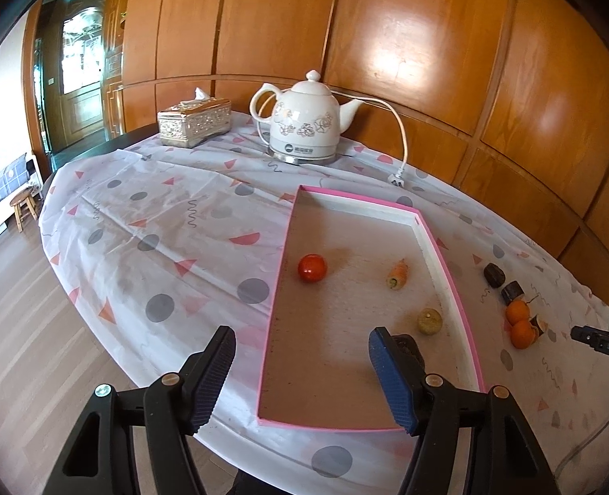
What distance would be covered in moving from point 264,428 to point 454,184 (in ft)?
1.969

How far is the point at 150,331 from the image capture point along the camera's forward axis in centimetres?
18.5

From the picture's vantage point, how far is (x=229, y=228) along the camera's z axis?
0.302m

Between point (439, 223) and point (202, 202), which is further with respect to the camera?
point (439, 223)

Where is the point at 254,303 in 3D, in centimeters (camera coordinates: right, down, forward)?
(-4.7, 5.2, 22.3)

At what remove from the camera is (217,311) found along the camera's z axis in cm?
20.9

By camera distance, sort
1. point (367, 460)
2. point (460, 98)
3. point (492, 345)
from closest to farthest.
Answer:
point (367, 460) < point (492, 345) < point (460, 98)

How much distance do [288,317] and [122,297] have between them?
176 millimetres

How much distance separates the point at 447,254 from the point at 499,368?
0.192 metres

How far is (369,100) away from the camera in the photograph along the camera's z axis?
19.47 inches

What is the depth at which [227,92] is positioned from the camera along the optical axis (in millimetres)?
650

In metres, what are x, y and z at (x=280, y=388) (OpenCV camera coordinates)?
(-0.018, 0.106, 0.164)

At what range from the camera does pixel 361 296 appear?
0.245 m

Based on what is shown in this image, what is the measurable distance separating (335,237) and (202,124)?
454mm

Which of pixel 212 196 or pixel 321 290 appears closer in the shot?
pixel 321 290

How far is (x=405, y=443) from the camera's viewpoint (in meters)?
0.138

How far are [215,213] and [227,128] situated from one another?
40.2 cm

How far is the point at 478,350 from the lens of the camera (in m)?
0.214

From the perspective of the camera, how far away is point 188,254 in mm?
256

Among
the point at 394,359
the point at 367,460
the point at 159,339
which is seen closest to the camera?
the point at 394,359

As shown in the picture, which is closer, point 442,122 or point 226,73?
point 442,122

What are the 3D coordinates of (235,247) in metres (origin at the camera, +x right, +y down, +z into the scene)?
(-0.079, -0.001, 0.277)

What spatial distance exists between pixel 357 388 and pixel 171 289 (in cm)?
19.4
